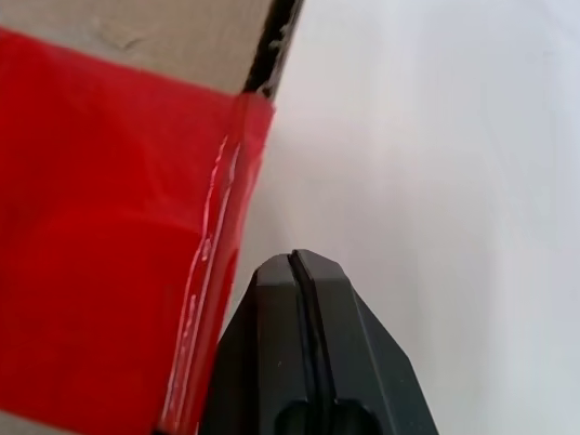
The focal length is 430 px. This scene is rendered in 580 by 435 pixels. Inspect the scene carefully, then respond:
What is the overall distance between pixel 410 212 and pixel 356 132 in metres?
0.03

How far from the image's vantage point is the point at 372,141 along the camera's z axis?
6.02 inches

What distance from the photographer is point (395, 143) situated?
0.15 metres

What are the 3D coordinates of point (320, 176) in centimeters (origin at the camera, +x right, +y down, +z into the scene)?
(1.0, -1.3, 14.2)

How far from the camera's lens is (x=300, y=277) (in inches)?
2.98

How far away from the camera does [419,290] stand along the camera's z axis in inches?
5.26

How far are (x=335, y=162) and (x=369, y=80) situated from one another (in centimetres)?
4.0

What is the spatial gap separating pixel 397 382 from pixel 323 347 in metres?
0.01

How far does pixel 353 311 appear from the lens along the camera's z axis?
69 mm

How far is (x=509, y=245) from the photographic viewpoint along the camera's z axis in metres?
0.15

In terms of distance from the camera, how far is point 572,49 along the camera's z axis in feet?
0.63

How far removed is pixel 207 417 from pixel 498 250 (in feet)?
0.40

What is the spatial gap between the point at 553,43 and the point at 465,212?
0.10 metres

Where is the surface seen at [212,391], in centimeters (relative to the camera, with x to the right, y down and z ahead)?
(-1.1, 2.5, 6.0)

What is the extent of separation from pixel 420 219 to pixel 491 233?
26 mm

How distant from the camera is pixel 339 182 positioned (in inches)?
5.62

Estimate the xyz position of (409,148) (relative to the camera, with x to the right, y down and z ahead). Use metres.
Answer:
(0.042, -0.025, 0.155)

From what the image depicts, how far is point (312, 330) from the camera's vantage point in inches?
2.61
